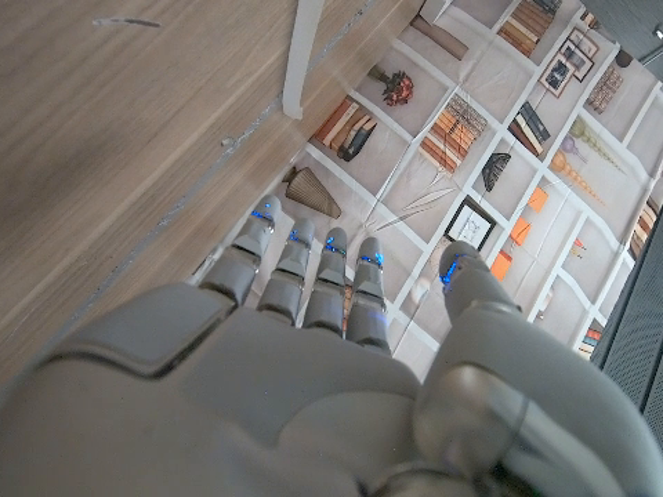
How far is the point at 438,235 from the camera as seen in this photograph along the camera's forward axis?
0.696m

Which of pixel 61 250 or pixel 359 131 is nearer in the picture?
pixel 61 250

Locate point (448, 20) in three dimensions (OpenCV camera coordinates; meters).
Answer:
(0.303, -0.545, 0.805)

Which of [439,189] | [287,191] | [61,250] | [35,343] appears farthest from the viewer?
[439,189]

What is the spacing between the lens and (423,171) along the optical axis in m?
0.709

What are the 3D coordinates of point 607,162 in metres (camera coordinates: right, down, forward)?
(0.754, -0.217, 0.824)

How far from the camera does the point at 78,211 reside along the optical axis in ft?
0.698

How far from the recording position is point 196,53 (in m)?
0.212

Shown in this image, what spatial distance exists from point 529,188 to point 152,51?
83.6cm

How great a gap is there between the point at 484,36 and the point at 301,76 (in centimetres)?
72.7

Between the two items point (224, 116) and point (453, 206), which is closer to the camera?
point (224, 116)

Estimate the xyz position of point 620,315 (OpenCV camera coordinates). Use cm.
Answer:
(146.5, 31.5, 149.9)

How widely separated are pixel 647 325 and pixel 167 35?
6.596 ft

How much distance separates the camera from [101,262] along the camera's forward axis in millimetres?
280

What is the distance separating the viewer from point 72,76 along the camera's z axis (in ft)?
0.495

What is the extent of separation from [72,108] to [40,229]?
8.0cm

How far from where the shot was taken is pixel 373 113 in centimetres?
70.9

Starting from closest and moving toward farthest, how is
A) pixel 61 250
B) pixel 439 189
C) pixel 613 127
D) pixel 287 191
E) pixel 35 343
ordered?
1. pixel 61 250
2. pixel 35 343
3. pixel 287 191
4. pixel 439 189
5. pixel 613 127

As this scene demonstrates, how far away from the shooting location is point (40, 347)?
285 millimetres

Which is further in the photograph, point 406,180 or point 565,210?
point 565,210

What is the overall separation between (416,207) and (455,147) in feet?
0.588

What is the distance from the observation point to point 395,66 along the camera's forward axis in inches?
29.41

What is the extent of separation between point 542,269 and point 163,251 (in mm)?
809
